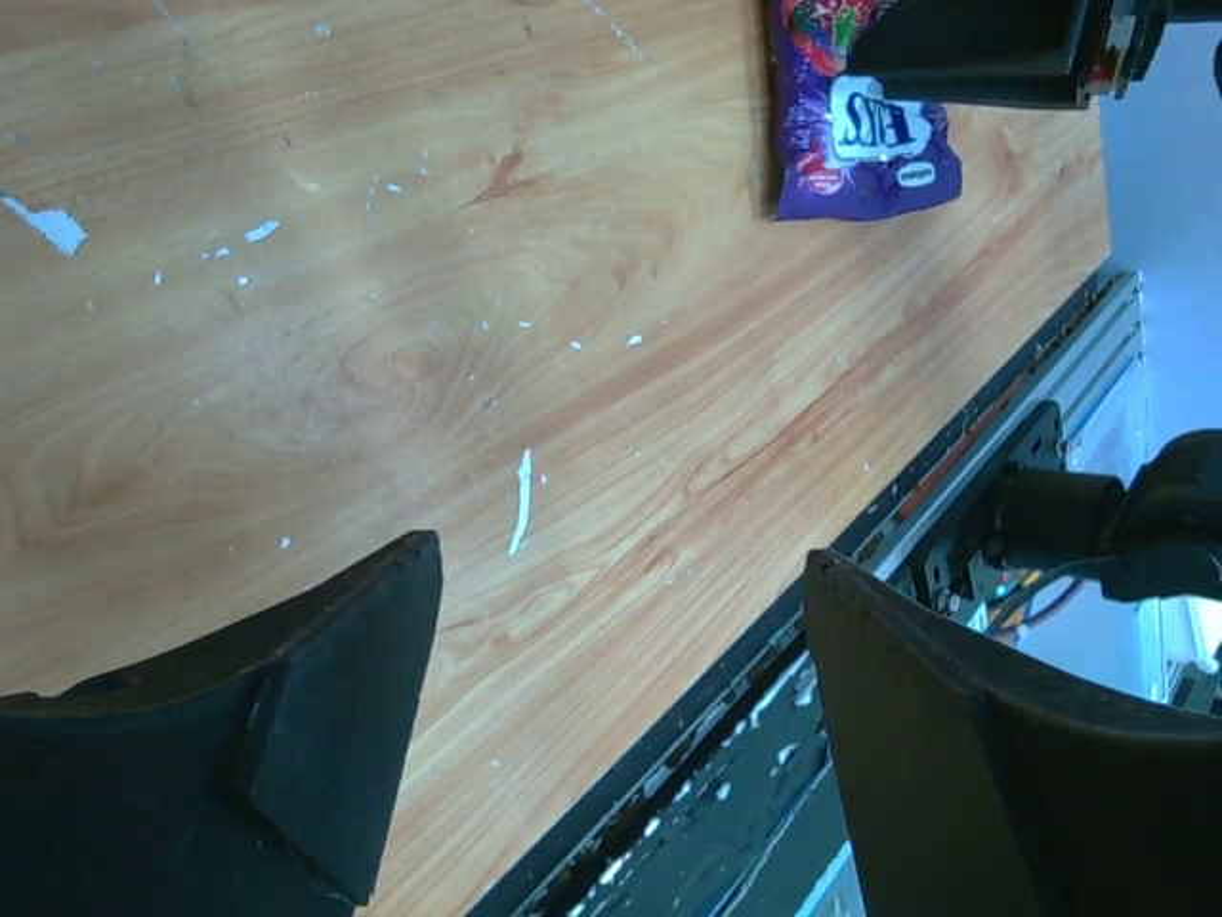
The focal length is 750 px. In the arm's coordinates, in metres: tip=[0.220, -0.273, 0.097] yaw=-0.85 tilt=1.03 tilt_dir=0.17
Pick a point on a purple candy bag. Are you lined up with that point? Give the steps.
Purple candy bag: at (867, 157)
Where the gripper would land, going straight down: (421, 512)
Offset right in the picture: about 0.188 m
Offset up in the picture: about 0.141 m
Picture right, in the arm's axes = (cos(yaw), sin(yaw)) = (cos(-0.85), sin(-0.85)) = (0.660, -0.751)
Picture up, in the arm's axes = (-sin(yaw), cos(yaw)) = (0.751, 0.660)
Move = offset right * picture right + offset up * picture up = 0.188 * (0.660, -0.751) + 0.141 * (0.751, 0.660) = (0.230, -0.048) m
Goal = tip + move = (0.220, -0.273) + (0.230, -0.048) = (0.450, -0.321) m
Distance to move = sqrt(0.230^2 + (-0.048)^2) = 0.235 m
Lined up (within 0.02 m)? 0.235 >= 0.02, so no
